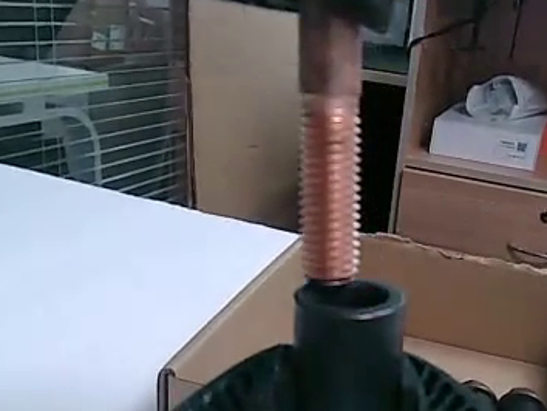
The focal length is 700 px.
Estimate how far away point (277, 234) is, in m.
0.45
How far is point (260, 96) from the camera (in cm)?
108.9
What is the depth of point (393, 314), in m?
0.12
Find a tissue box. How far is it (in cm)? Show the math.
Location: (493, 133)
Edges: (433, 130), (540, 142)
Span in the image = √((540 − 433)² + (142 − 130)²) = 108 px
Actual span ≈ 16.2 cm
Depth = focal length × actual span ÷ span in the image = 700 × 16.2 ÷ 108 = 105.0 cm
